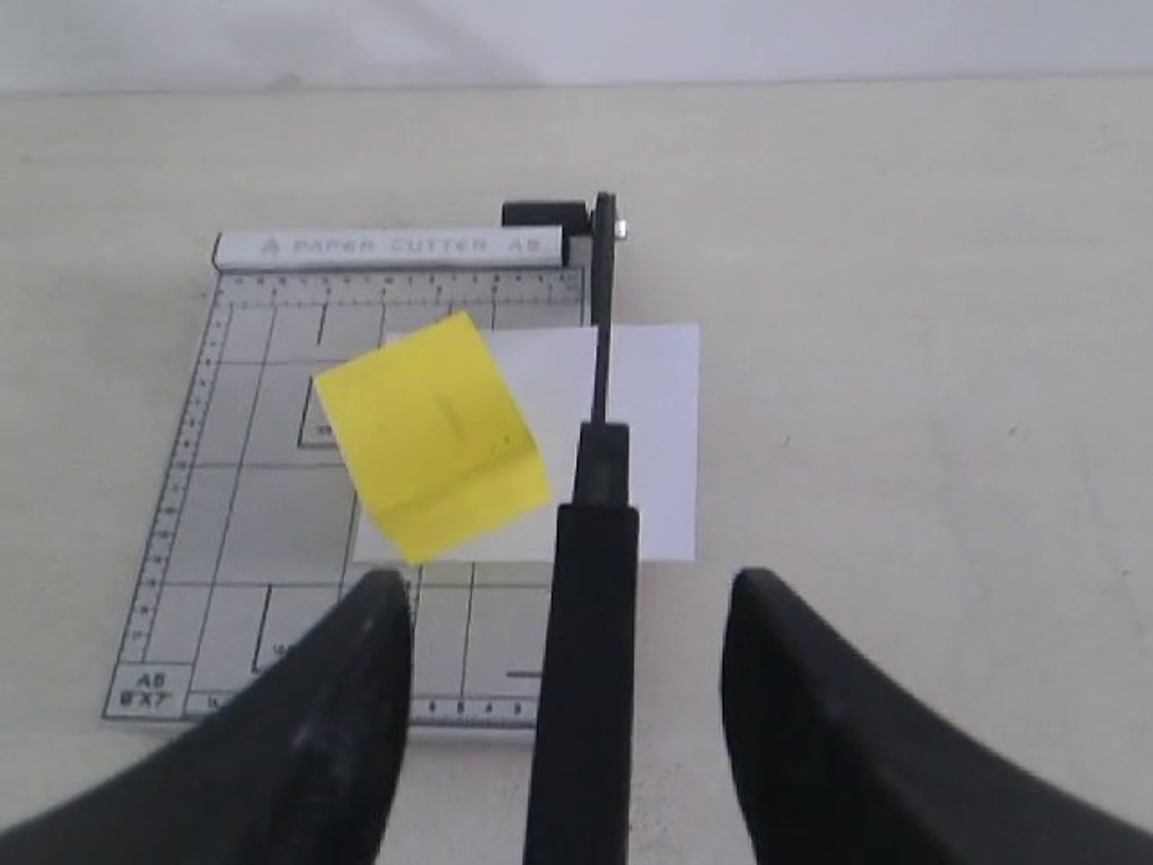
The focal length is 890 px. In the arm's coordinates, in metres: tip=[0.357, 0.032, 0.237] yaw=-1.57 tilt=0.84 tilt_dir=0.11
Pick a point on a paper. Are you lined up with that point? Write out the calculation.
Paper: pixel (438, 446)
Where the gripper would land if lowered vertically: (600, 701)
Gap right in the picture ≈ -0.059 m
Gap up in the picture ≈ 0.094 m
Picture right, in the arm's axes = (cos(yaw), sin(yaw)) = (cos(-1.57), sin(-1.57)) = (0.001, -1.000)
Picture up, in the arm's axes = (-sin(yaw), cos(yaw)) = (1.000, 0.001)
Move = gap right × picture right + gap up × picture up = -0.059 × (0.001, -1.000) + 0.094 × (1.000, 0.001) = (0.094, 0.059) m
New position = tip + move = (0.357, 0.032) + (0.094, 0.059) = (0.451, 0.091) m
Distance to move = √(0.094² + 0.059²) = 0.111 m
Lined up (within 0.02 m)? 0.111 ≥ 0.02, so no
